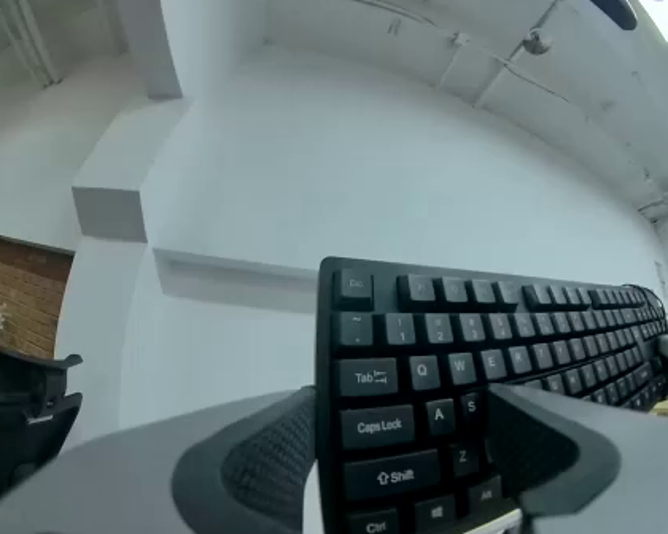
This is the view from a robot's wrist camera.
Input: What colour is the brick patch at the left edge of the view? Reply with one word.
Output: Brown
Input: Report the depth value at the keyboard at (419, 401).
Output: Roughly 9.3 cm from the viewpoint.
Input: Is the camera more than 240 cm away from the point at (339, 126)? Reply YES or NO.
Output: NO
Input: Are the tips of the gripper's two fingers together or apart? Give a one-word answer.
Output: Apart
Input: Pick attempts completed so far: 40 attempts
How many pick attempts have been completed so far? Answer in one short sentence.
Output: So far, 40 pick attempts have been completed.
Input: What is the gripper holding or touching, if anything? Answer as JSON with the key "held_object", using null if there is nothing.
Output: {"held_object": "keyboard"}
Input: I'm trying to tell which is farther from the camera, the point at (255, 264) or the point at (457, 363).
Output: That's the point at (255, 264).
